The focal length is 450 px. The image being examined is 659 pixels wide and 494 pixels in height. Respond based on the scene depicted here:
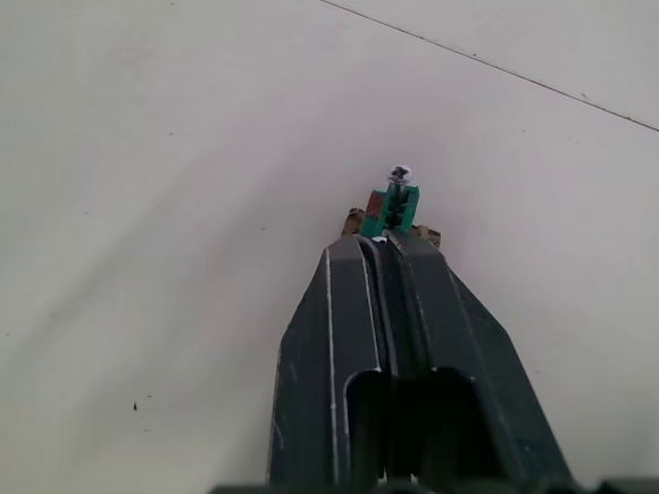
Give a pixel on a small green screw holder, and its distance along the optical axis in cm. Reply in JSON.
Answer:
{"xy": [398, 206], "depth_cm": 10.6}

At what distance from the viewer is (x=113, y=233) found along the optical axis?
0.123m

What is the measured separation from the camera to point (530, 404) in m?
0.058

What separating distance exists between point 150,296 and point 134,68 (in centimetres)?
9.0

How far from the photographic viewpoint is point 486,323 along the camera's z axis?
0.217ft

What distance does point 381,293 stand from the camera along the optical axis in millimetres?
71

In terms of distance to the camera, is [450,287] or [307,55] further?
[307,55]

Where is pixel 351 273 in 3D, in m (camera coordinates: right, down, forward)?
(0.004, 0.004, 0.072)

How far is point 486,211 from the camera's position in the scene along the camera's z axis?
4.86 inches

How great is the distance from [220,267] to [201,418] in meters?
0.037

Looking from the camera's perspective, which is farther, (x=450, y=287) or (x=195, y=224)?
(x=195, y=224)

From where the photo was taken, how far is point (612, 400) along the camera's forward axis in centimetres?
9.8

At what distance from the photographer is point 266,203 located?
12.7cm

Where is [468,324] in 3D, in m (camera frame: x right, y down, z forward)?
(0.020, 0.011, 0.064)

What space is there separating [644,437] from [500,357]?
6.0 centimetres

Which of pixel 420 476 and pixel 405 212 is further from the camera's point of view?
pixel 405 212

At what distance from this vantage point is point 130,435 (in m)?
0.098

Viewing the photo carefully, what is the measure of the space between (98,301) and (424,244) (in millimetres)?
84
